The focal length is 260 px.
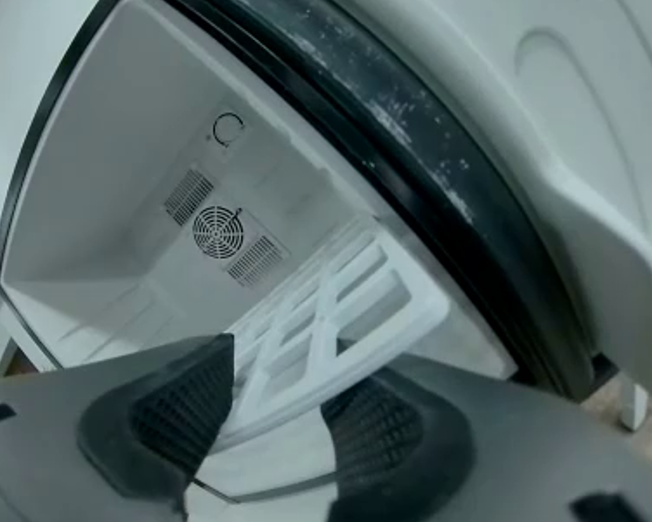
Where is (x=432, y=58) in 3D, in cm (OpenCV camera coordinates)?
(3.9, -6.5, 7.1)

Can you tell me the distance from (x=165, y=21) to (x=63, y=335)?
358mm

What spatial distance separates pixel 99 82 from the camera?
4.86 inches

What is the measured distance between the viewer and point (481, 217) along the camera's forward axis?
0.302ft

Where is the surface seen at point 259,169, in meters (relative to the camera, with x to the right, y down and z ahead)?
(-0.088, -0.123, 0.328)

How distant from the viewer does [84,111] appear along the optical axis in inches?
5.21

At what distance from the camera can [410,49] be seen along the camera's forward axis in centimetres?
7.2

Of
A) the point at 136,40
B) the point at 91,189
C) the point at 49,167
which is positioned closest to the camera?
the point at 136,40

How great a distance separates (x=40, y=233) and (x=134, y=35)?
23.9 cm

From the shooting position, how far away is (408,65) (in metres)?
0.074

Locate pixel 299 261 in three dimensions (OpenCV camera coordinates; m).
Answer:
(-0.039, 0.000, 0.385)

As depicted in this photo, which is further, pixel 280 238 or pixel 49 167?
pixel 280 238

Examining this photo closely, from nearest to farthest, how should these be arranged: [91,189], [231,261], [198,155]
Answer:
1. [91,189]
2. [198,155]
3. [231,261]

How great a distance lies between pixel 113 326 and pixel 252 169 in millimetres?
299

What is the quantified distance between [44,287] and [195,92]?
0.322 m

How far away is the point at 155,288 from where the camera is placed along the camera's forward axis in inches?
15.47

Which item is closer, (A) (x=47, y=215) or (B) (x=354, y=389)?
(B) (x=354, y=389)

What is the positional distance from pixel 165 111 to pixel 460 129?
285 mm

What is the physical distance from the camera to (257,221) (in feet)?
1.166

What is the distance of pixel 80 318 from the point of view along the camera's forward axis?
0.254 meters

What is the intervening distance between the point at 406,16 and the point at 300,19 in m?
0.036

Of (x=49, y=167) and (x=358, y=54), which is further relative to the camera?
(x=49, y=167)

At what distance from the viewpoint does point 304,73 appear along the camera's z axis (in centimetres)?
7.7
